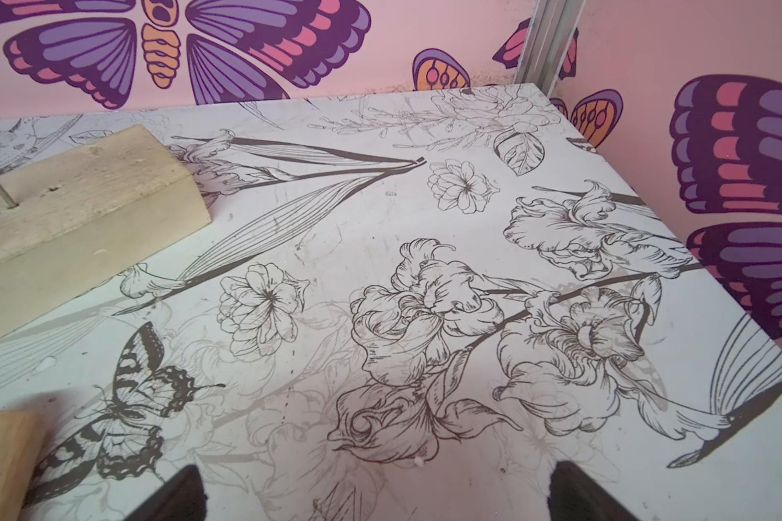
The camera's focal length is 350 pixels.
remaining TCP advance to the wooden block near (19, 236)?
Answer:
0.120 metres
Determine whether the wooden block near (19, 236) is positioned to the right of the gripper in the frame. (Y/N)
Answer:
N
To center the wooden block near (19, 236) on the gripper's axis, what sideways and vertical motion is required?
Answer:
left: 0.198 metres, up: 0.023 metres
